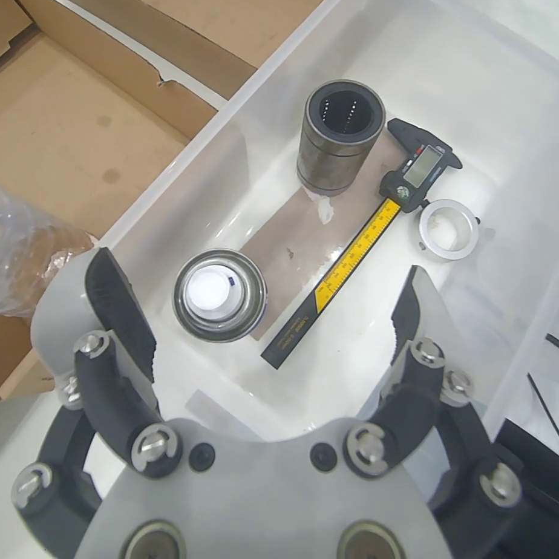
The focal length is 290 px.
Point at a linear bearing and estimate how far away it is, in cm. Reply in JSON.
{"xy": [339, 140], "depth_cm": 17.4}
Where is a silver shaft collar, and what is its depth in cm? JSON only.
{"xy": [447, 227], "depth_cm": 23.5}
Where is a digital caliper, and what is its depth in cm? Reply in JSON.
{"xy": [365, 228], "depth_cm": 22.8}
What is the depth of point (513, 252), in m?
0.185
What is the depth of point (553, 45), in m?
0.287
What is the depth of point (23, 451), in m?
0.201
